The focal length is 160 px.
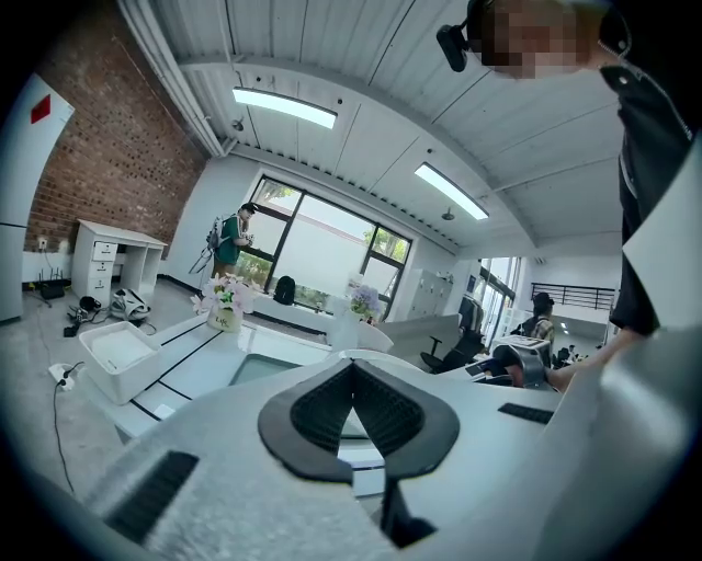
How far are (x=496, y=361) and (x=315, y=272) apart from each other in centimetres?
318.1

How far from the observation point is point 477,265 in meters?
4.086

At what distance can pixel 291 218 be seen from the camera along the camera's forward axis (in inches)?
119.96

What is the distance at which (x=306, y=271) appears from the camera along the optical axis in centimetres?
316.0

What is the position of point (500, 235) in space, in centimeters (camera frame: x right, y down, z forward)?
(286.5, -84.0, 245.5)

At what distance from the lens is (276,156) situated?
8.446 ft

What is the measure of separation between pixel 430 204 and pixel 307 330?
10.593 feet

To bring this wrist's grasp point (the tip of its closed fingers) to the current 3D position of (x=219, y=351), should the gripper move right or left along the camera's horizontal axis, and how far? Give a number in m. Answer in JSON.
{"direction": "left", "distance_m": 0.378}

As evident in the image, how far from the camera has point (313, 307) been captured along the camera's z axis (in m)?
3.195

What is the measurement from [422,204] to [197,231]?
4.166 meters

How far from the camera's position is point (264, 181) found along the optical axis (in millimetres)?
2907

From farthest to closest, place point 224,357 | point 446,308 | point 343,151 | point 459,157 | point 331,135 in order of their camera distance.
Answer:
point 446,308, point 343,151, point 331,135, point 459,157, point 224,357

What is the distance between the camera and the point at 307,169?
8.985ft

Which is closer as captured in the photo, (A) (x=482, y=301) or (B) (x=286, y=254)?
(B) (x=286, y=254)

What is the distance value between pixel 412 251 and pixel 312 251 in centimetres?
220.2

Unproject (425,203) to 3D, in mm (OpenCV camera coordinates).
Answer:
(1363, -1381, 2706)

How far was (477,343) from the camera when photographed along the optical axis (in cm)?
210.6

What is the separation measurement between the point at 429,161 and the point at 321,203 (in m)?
2.165

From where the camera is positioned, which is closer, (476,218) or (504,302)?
(476,218)

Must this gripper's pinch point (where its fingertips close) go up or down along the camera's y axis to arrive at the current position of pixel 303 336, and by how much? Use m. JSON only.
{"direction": "down", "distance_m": 0.949}

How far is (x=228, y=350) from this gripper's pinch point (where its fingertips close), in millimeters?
495

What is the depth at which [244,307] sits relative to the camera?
0.482 metres

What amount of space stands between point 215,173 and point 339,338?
3804mm

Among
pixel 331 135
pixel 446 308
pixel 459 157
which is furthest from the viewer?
pixel 446 308

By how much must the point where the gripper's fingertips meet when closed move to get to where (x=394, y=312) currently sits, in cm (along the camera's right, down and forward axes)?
(96.7, 69.1, 342.1)

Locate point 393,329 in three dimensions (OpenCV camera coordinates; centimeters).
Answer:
(71.7, 83.4, 263.2)

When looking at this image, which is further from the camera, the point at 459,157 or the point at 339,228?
the point at 339,228
